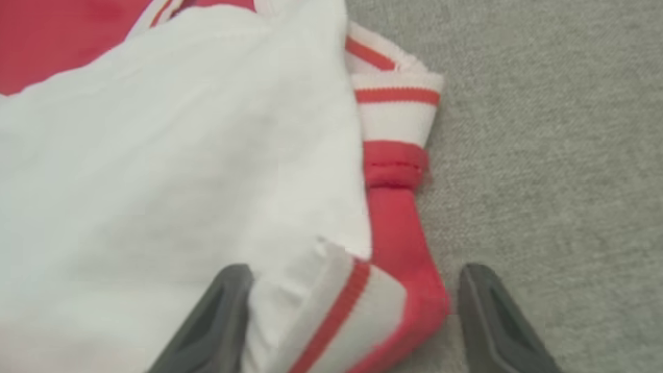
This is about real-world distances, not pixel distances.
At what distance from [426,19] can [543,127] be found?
5.7 centimetres

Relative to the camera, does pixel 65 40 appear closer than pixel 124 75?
No

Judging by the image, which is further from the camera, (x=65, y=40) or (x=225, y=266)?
(x=65, y=40)

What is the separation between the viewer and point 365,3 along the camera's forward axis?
17.2 cm

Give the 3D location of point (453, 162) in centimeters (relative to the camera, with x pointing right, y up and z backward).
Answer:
(2.8, 0.6, -11.9)

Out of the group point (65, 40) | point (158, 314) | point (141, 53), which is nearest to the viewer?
point (158, 314)

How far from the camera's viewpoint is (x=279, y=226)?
104mm

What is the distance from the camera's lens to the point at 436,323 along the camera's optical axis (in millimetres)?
90

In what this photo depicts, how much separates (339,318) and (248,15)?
0.327 feet

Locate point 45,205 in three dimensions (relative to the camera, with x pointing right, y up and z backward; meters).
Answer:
(-0.064, -0.004, -0.115)

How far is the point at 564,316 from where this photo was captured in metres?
0.091

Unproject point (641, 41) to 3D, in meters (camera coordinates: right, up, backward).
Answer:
(0.079, 0.037, -0.132)

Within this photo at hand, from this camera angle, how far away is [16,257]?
10.5 centimetres

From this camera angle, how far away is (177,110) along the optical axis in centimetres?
12.1

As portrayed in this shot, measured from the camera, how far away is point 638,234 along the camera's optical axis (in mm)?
97

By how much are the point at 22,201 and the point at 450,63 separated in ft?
0.366

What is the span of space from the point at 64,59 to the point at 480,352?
16.2 cm

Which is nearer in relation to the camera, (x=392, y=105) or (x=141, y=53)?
(x=392, y=105)

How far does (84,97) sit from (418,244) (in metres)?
0.100

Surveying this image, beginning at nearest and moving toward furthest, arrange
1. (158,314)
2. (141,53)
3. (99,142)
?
(158,314) → (99,142) → (141,53)

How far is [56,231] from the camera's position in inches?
4.20

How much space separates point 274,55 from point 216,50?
0.087 ft

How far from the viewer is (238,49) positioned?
134 mm
